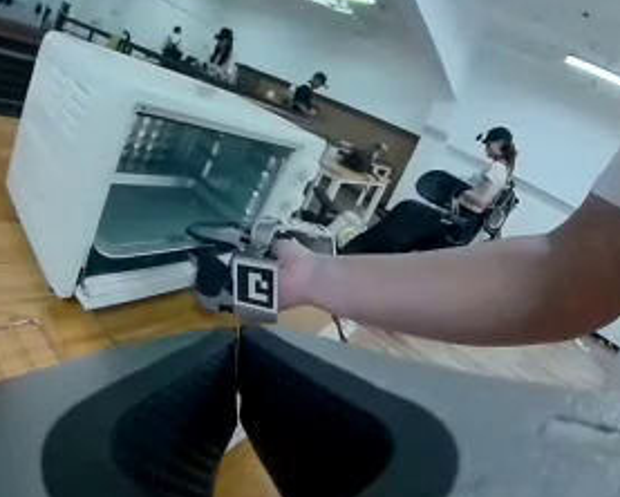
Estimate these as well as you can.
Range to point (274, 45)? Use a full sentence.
Point (274, 45) is at a depth of 501.4 cm.
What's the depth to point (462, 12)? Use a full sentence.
From where the picture was taken, point (462, 12) is about 312.0 cm away.
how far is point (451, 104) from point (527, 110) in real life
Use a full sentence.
Point (527, 110) and point (451, 104) are 111.0 cm apart.
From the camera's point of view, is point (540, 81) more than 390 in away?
no
